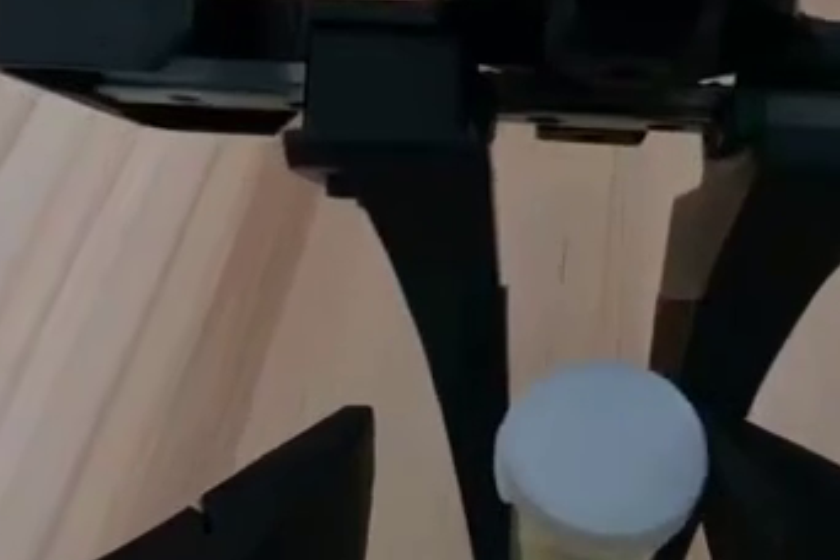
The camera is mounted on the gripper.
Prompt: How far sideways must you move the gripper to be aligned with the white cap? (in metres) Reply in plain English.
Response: It's 0.006 m right.

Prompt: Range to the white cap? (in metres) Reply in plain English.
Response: Maybe 0.100 m.

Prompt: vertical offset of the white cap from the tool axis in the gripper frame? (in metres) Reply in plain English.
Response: Moving 0.006 m up aligns it.

